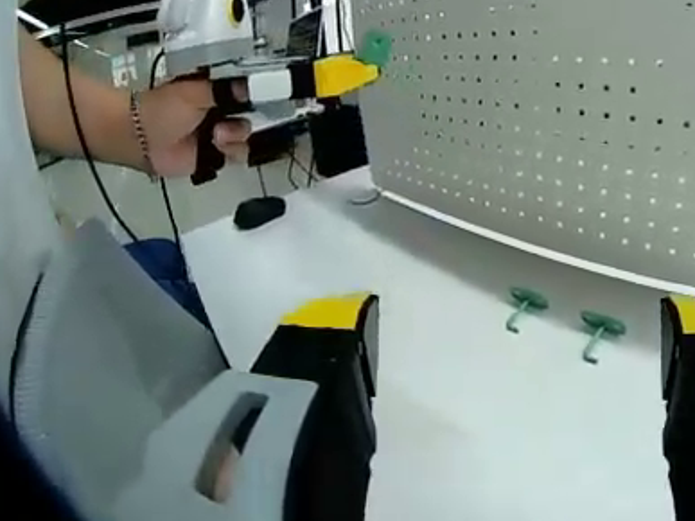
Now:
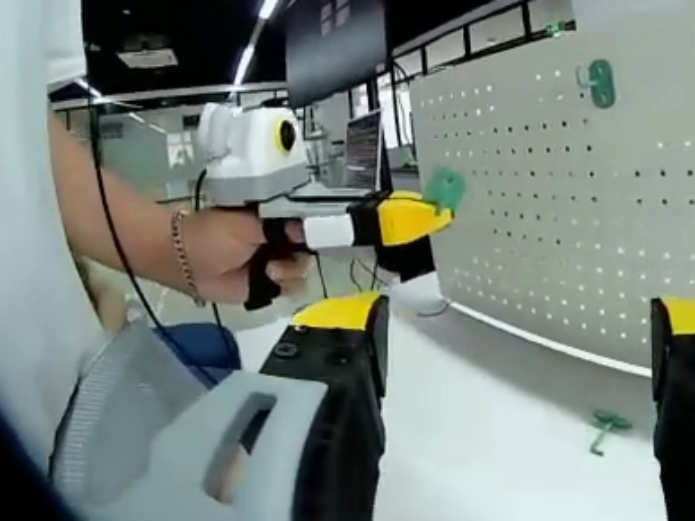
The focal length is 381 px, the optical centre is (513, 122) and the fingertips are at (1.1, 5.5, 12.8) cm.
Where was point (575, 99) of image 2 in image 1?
out of view
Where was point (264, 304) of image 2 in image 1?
[209, 178]
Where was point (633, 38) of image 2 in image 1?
out of view
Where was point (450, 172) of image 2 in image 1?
[378, 34]
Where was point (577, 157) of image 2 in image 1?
[503, 50]
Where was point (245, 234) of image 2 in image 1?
[196, 98]
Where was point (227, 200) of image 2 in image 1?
[181, 69]
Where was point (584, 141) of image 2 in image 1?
[511, 33]
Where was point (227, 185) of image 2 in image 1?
[182, 56]
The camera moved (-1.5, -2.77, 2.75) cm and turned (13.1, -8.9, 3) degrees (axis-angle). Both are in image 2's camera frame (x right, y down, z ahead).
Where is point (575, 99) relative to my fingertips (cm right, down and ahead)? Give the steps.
Same point in image 1: out of view, so can't triangulate
Depth ≈ 37.5 cm
Right of the camera = (x - centre x) * depth / focal length = (575 - 513) * 37.5 / 381 = 6.1 cm
Down from the camera = (y - centre y) * depth / focal length = (99 - 122) * 37.5 / 381 = -2.3 cm
From the fingertips = (right, down, depth) - fingertips = (6.1, -2.3, 37.5) - (1.1, 5.5, 12.8) = (5.0, -7.8, 24.7) cm
If I closed now, would that point be between the fingertips? no
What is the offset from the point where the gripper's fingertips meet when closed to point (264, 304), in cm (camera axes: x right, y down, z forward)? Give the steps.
Same point in image 1: (209, 178)
Lens distortion: too large to triangulate
Depth ≈ 23.3 cm
Right of the camera ≈ -20.1 cm
Down from the camera ≈ 14.7 cm
From the fingertips = (right, down, depth) - fingertips = (-20.1, 14.7, 23.3) - (1.1, 5.5, 12.8) = (-21.2, 9.2, 10.5) cm
If I closed now, would that point be between the fingertips? no
